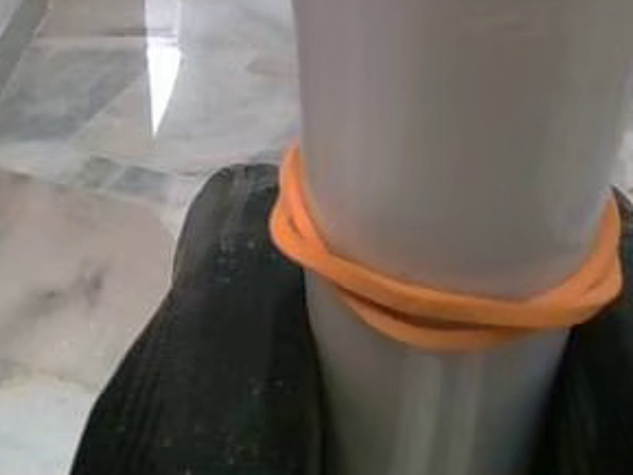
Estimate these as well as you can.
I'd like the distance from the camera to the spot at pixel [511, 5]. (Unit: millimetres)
The camera is 55 millimeters from the spot at pixel [511, 5].

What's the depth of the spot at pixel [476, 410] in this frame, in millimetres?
Roughly 67 millimeters from the viewpoint.

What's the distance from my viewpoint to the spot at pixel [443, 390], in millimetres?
Roughly 65 millimeters.

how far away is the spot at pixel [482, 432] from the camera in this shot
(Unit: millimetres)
The depth is 69 millimeters.

